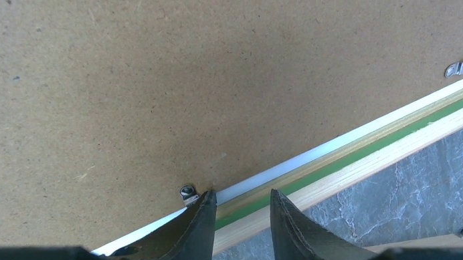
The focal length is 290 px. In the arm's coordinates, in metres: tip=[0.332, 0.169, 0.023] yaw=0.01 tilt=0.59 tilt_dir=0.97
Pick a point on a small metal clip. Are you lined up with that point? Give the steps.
Small metal clip: at (461, 67)
Spot straight below the gripper: (234, 184)
Gap right in the picture ≈ 0.143 m
Gap up in the picture ≈ 0.059 m
Picture right, in the arm's axes = (cos(yaw), sin(yaw)) = (cos(0.01), sin(0.01)) = (1.000, 0.010)
Picture up, in the arm's axes = (-sin(yaw), cos(yaw)) = (-0.010, 1.000)
Move = gap right · picture right + gap up · picture up = 0.143 · (1.000, 0.010) + 0.059 · (-0.010, 1.000) = (0.142, 0.060) m
Target = tip + move = (0.332, 0.169) + (0.142, 0.060) = (0.474, 0.229) m
Length of the move = √(0.142² + 0.060²) = 0.154 m
Lined up (within 0.02 m)? 0.154 ≥ 0.02, so no
